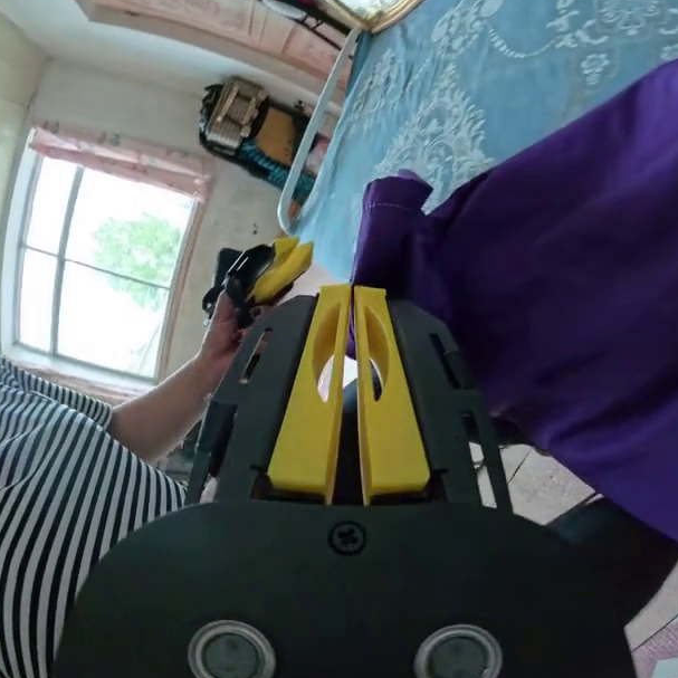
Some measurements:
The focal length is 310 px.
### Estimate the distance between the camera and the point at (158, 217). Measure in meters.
2.85 m

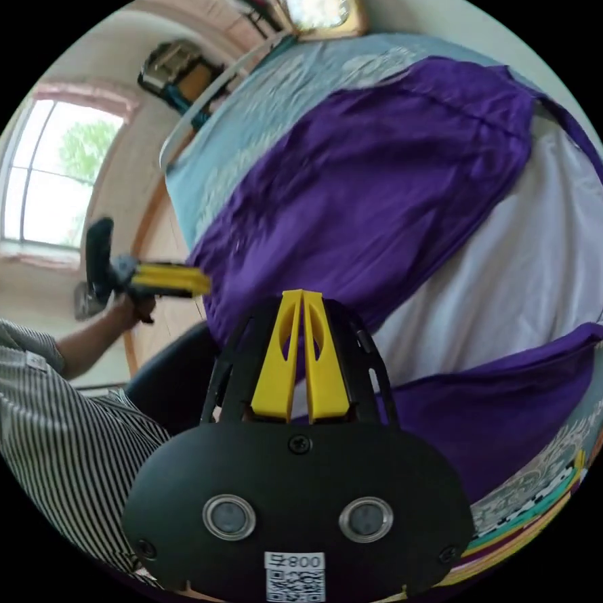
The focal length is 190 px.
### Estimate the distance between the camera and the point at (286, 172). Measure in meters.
0.26 m

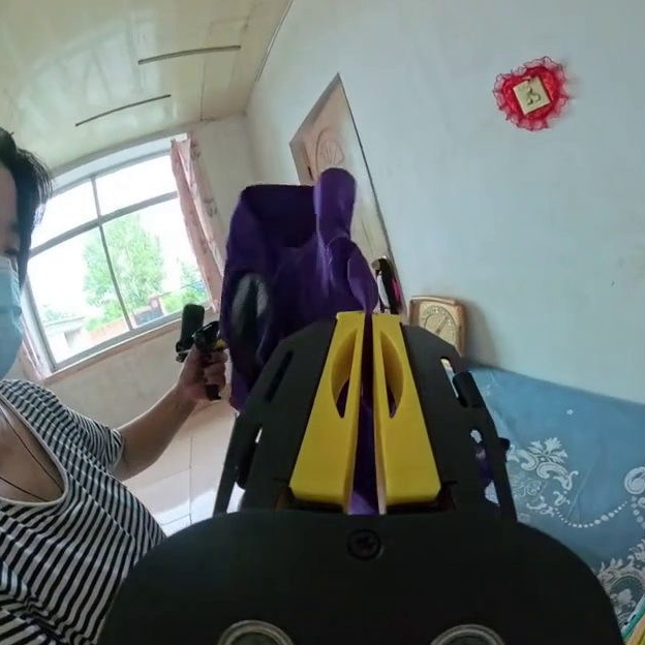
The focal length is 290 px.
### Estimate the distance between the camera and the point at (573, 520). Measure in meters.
0.43 m

